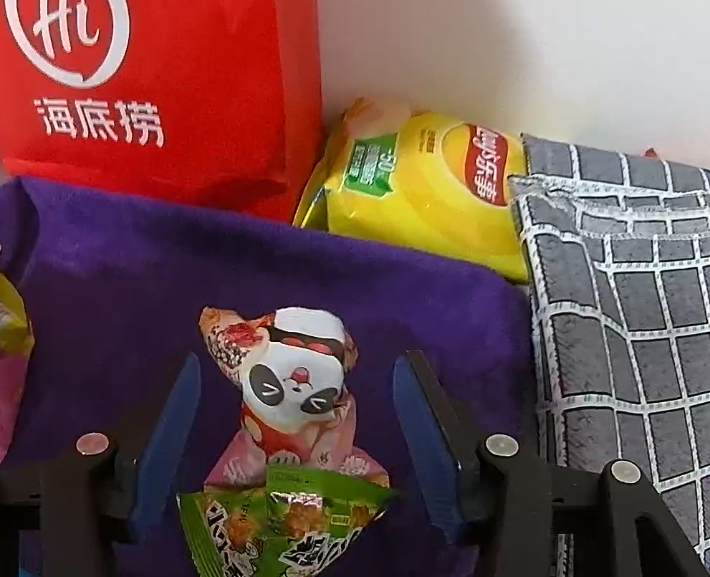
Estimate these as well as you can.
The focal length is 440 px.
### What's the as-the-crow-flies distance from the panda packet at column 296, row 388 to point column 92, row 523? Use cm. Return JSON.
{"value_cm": 10.2}

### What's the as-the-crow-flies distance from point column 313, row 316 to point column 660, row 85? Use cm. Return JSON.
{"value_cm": 30.3}

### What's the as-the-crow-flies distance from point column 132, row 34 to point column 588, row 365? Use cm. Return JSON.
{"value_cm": 24.7}

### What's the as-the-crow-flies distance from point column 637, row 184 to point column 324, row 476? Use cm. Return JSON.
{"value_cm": 25.4}

